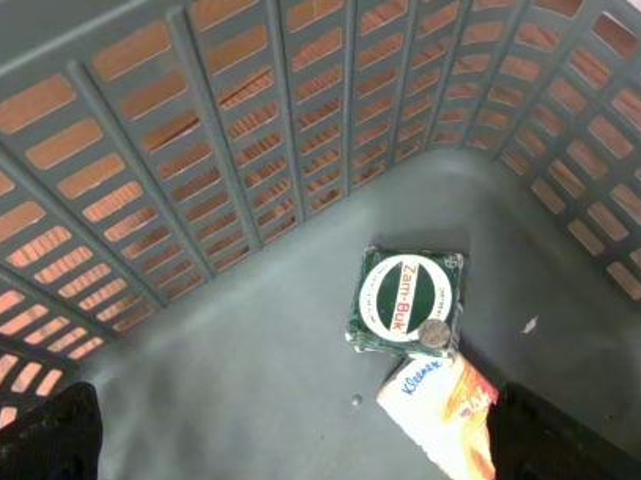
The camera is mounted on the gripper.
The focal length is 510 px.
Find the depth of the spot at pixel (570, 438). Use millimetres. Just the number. 74
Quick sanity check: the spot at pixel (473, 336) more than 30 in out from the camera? No.
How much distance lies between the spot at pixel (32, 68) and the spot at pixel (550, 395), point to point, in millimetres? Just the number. 328
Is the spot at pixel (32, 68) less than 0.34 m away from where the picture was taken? Yes.
